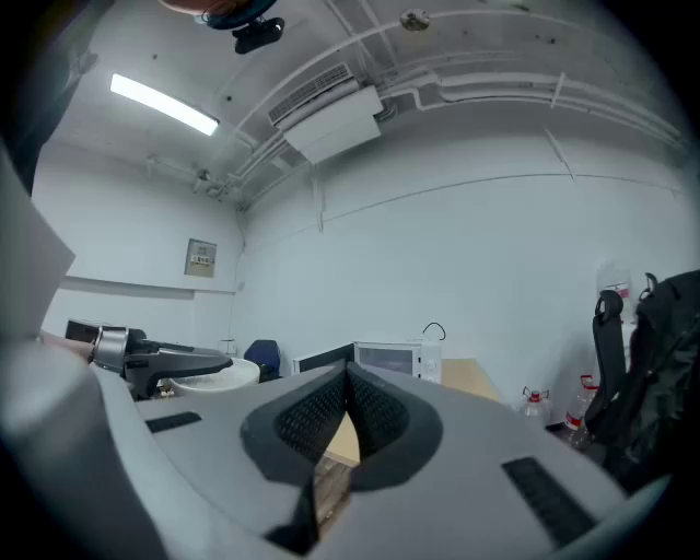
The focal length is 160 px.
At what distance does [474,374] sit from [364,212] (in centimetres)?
149.8

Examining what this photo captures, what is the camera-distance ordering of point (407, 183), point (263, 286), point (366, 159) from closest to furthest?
point (407, 183) → point (366, 159) → point (263, 286)

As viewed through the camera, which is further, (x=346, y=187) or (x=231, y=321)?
(x=231, y=321)

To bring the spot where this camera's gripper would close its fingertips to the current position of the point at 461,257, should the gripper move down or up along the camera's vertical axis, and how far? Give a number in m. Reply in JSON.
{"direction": "up", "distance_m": 0.221}

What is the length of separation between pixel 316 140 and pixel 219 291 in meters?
2.361

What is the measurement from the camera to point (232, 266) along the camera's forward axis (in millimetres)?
2291

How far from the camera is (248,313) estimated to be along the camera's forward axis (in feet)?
6.986

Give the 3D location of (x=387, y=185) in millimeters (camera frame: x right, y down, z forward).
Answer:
(349, -900, 1417)

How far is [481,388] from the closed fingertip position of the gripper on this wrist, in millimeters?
864

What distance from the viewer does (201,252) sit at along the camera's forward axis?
6.225 ft

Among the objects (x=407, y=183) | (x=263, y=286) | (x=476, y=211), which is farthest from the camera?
(x=263, y=286)

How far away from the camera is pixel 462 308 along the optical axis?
102.5cm

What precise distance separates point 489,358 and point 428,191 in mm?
1374

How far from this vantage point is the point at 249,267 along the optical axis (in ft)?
7.432

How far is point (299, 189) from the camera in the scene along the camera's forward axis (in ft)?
6.539

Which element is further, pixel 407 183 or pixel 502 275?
pixel 407 183

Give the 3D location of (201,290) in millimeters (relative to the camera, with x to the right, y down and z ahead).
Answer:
(-2087, 138, 1855)

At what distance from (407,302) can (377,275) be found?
32.5 cm

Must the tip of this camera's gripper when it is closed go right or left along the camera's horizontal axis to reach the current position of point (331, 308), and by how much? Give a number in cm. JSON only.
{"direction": "left", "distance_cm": 16.7}

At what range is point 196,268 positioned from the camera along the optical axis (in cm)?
181.6

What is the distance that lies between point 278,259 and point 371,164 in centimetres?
154.4

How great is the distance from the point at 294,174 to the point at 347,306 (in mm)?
2043

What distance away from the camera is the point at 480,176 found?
40.32 inches

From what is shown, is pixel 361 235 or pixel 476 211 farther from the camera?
pixel 361 235

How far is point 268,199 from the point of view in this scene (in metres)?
2.309

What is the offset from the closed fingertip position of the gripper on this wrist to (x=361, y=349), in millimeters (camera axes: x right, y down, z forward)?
(60, 290, 679)

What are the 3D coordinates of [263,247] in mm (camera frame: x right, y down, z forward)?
(-1251, -469, 2177)
